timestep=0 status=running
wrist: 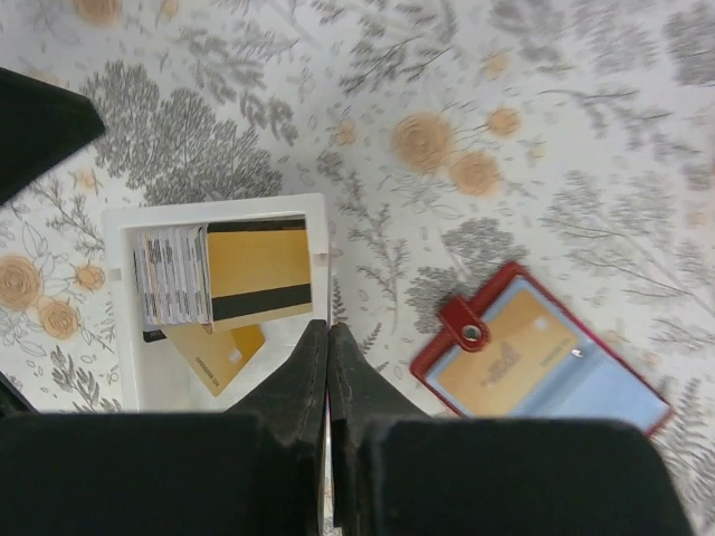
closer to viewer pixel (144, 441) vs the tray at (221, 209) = pixel (144, 441)
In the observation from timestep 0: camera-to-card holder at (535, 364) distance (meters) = 0.329
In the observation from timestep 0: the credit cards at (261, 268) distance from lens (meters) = 0.270
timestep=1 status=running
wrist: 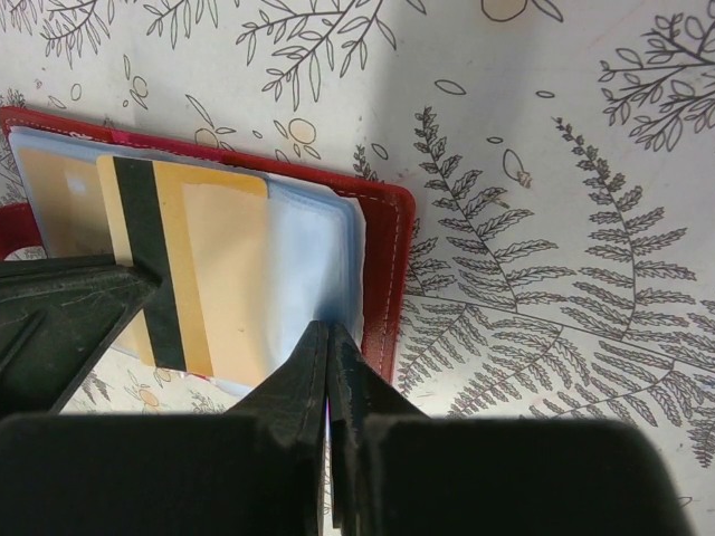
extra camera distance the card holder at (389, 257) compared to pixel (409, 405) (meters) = 0.048
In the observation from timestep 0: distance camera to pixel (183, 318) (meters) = 0.263
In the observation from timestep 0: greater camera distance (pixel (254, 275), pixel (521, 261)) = pixel (521, 261)
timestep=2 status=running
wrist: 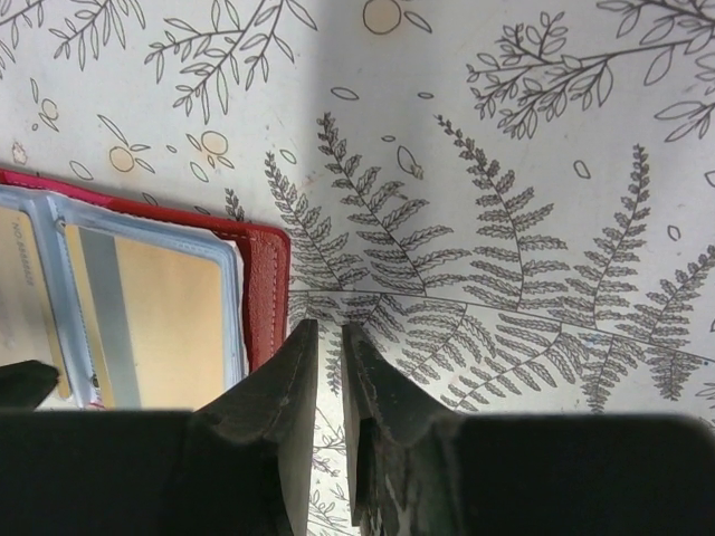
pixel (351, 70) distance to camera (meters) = 0.115
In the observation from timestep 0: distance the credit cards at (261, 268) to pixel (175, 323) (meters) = 0.057
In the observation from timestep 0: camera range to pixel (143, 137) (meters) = 0.322
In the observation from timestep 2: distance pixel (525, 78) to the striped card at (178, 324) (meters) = 0.121
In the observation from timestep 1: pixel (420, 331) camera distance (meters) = 0.144
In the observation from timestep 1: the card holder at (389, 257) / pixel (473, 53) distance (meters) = 0.055
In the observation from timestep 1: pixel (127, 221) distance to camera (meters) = 0.150
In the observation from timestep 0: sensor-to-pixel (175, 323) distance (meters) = 0.264
